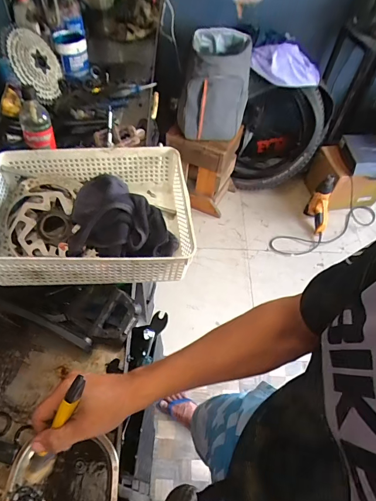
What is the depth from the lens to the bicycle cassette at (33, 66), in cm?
95.0
